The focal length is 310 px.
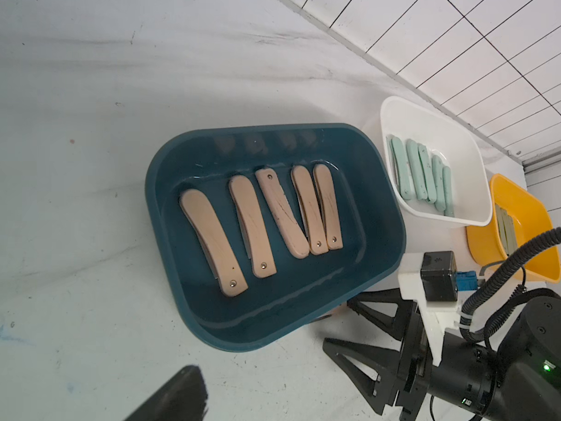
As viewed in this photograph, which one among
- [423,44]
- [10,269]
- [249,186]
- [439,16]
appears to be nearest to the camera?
[10,269]

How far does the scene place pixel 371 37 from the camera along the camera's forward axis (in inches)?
19.73

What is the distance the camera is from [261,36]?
404mm

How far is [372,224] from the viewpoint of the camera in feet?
1.22

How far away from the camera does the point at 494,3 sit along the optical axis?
1.351 feet

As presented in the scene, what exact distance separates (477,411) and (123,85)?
417 millimetres

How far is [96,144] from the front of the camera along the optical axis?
29.2 cm

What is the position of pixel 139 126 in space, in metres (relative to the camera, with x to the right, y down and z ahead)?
(-0.121, -0.071, 0.310)

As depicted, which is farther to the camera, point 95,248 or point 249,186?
point 249,186

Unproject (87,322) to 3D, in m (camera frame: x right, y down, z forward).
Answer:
(-0.133, 0.074, 0.259)

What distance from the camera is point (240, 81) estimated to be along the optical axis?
37.3 cm

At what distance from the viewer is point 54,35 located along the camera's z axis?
0.30m

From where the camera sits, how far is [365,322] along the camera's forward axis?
364 mm

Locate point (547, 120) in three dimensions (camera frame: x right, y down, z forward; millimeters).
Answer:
(612, -196, 602)

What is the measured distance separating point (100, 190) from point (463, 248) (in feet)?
1.67

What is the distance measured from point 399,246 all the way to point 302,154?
150 mm

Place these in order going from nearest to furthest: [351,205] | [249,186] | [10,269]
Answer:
[10,269] → [249,186] → [351,205]

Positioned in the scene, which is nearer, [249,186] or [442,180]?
[249,186]

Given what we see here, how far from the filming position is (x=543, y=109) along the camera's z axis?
578mm

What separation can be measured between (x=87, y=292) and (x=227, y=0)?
0.33 meters

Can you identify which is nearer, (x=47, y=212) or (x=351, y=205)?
(x=47, y=212)

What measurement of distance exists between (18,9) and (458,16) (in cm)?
52.3

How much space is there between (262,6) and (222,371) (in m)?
0.41
